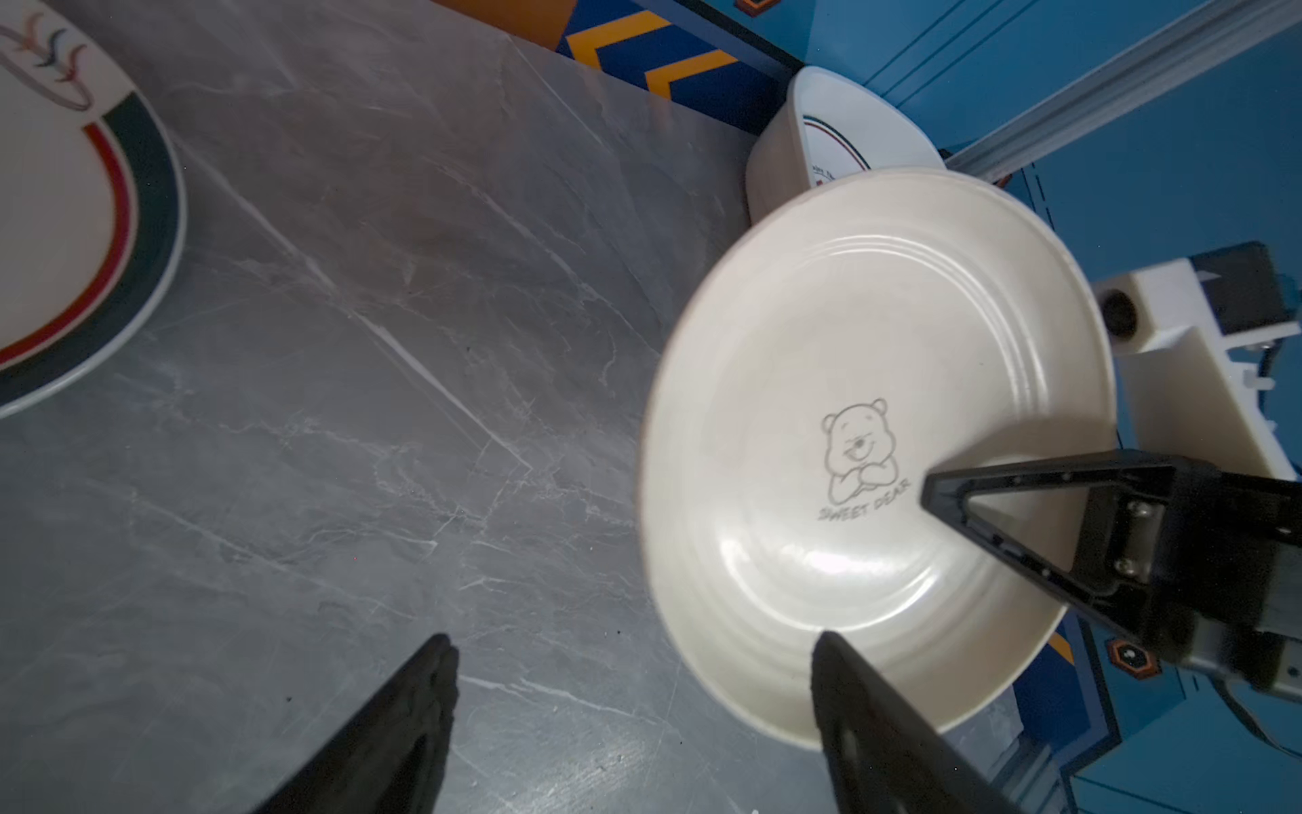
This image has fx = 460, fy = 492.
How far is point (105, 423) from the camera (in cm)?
19.9
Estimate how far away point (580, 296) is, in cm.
34.5
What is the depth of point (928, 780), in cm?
6.3
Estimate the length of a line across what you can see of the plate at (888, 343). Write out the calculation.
True span ≈ 19.0 cm
Opposite edges: (782, 738), (959, 175)
Span in pixels = √((959 - 782)² + (738 - 175)²) = 590 px
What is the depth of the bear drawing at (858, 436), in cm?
18.7
